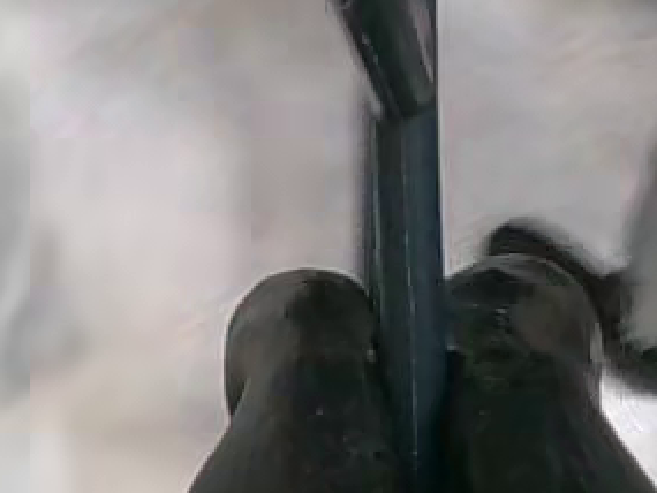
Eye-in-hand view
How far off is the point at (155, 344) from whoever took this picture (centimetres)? About 70.9 centimetres
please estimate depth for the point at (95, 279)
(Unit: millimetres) About 723 millimetres
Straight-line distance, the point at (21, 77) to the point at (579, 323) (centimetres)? About 75.5 centimetres
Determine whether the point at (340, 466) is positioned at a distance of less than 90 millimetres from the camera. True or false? True
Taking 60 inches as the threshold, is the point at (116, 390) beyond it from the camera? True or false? False
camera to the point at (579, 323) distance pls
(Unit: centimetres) About 9.1 centimetres
